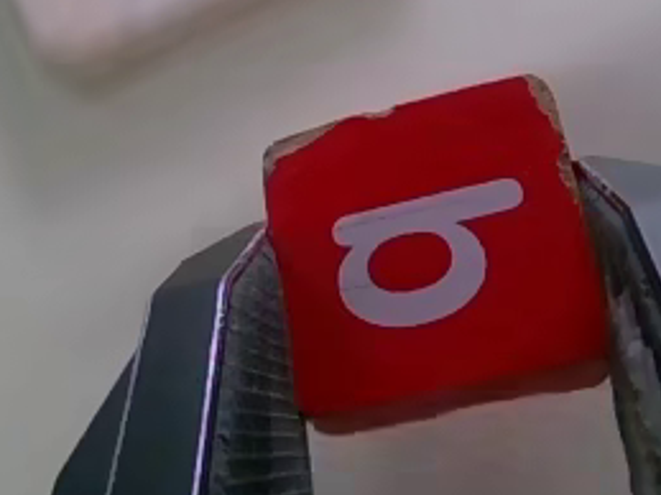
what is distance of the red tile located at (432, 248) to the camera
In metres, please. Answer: 0.098 metres from the camera.
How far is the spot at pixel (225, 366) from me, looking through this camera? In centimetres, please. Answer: The depth is 7.6 centimetres.
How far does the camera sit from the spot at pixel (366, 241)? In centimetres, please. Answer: 10.0 centimetres or so.
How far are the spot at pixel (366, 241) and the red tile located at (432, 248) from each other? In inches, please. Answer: I get 0.3 inches.
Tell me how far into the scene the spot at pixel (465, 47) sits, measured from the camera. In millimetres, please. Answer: About 137 millimetres.
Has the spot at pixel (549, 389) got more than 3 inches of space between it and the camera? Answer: Yes
